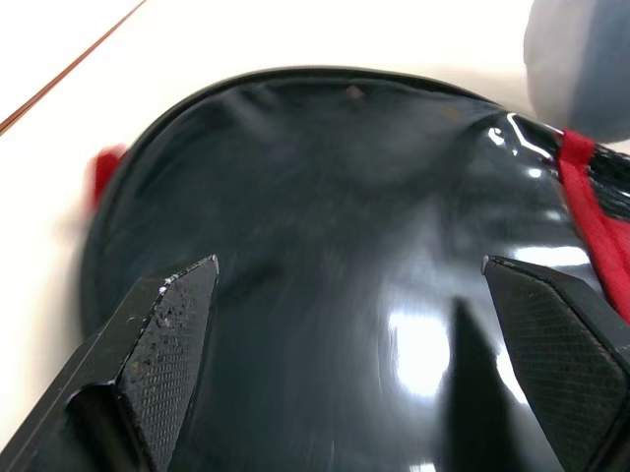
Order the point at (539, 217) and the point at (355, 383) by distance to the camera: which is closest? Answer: The point at (355, 383)
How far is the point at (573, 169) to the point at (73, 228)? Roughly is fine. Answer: 178 mm
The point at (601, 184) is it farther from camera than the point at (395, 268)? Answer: Yes
